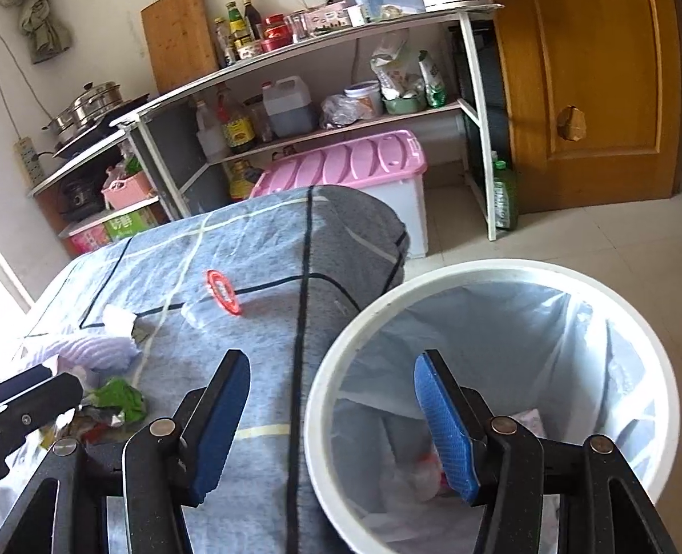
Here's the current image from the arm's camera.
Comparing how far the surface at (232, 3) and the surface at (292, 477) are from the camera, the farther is the surface at (232, 3).
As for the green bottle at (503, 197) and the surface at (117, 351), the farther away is the green bottle at (503, 197).
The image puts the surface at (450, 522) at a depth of 8.6 inches.
